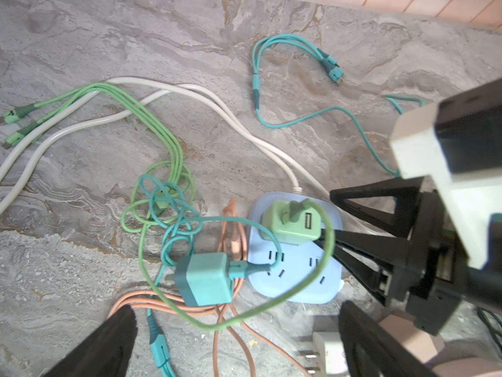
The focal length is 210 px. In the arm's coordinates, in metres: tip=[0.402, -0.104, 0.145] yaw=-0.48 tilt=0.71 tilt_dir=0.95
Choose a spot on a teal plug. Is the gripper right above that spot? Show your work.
Teal plug: at (205, 280)
Where the gripper would land: (221, 284)
Gap right in the image ≈ -0.014 m
Gap up in the image ≈ 0.003 m
Image right, in the arm's axes = (cos(yaw), sin(yaw)) = (cos(-0.48), sin(-0.48)) = (0.887, -0.462)
Image up, in the arm's axes = (-sin(yaw), cos(yaw)) = (0.462, 0.887)
Move = gap right * image right + gap up * image up = -0.014 * (0.887, -0.462) + 0.003 * (0.462, 0.887) = (-0.011, 0.009) m
New position = tip + move = (0.402, -0.104) + (-0.011, 0.009) = (0.391, -0.095) m
Distance to move = sqrt((-0.011)^2 + 0.009^2) = 0.014 m
Lined up (within 0.02 m)? 0.014 < 0.02, so yes
